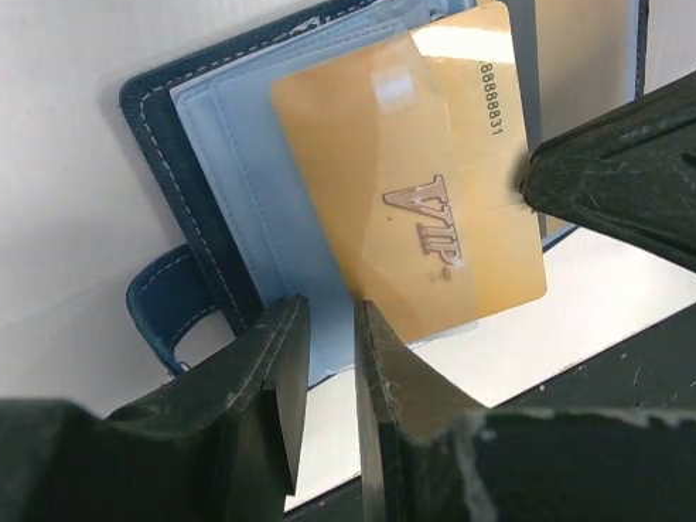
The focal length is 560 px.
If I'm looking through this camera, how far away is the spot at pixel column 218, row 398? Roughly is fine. 3 inches
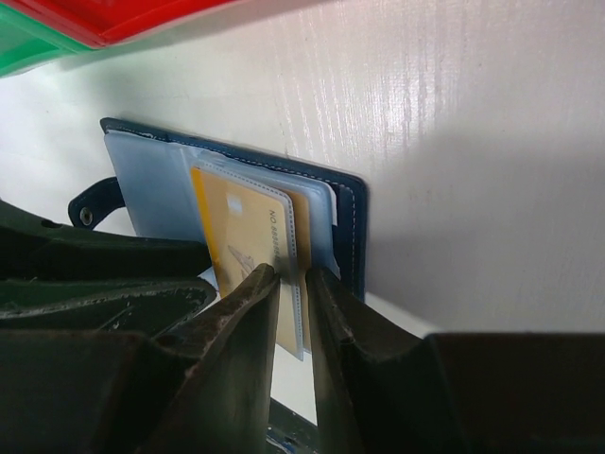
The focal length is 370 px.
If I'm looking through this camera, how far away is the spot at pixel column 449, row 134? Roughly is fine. 4 inches
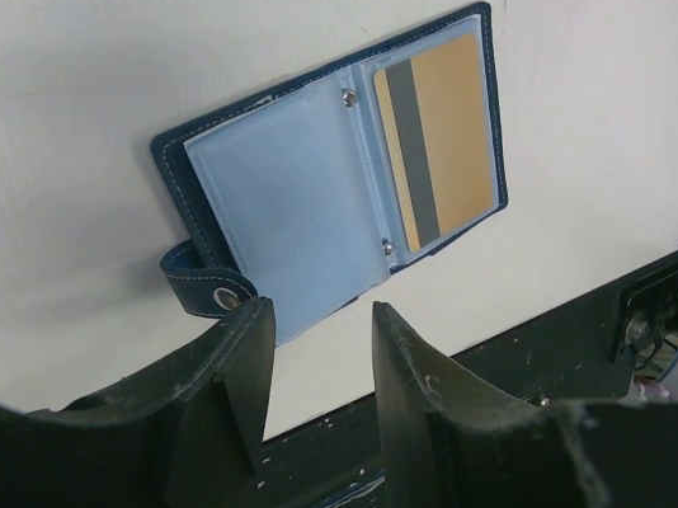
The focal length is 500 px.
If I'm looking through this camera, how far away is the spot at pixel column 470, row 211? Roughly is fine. 10 inches
